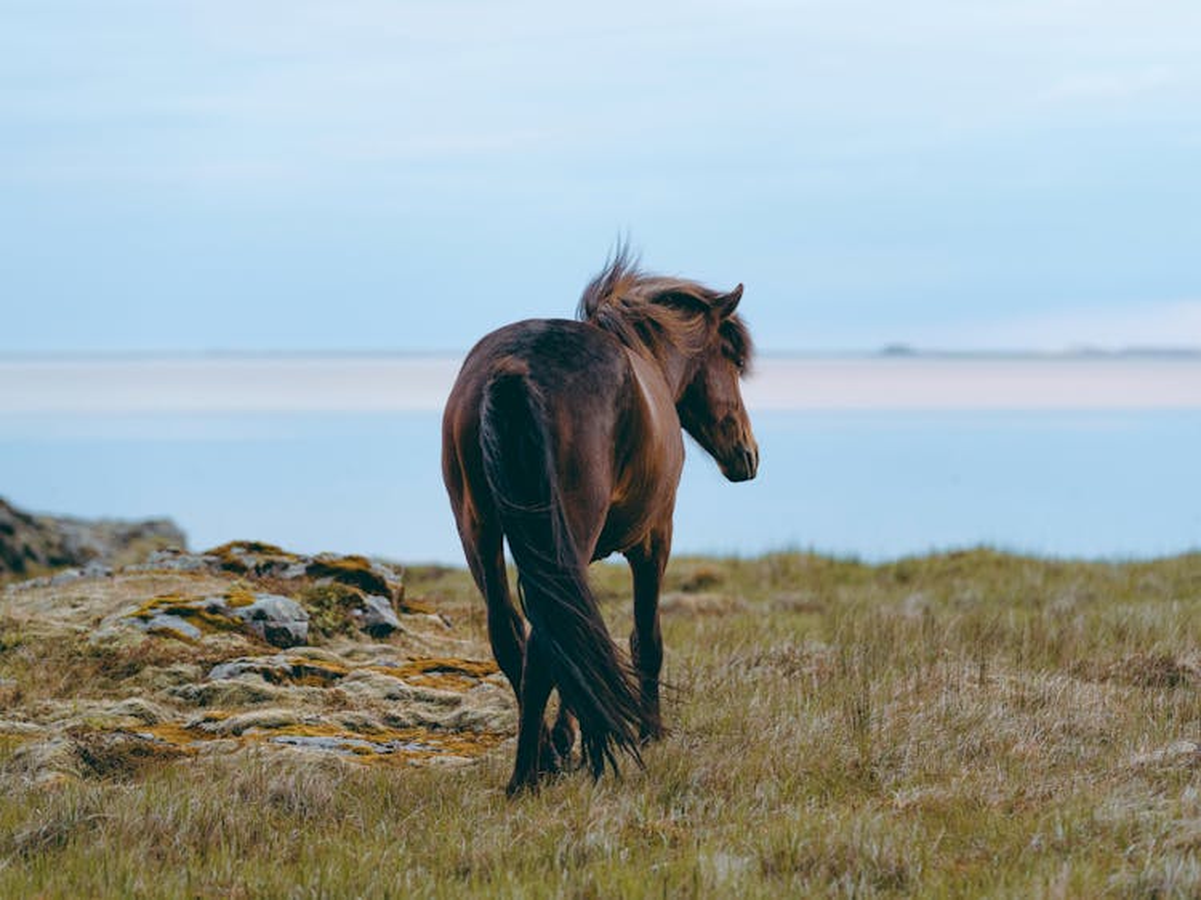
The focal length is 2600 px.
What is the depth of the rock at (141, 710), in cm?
1477.3
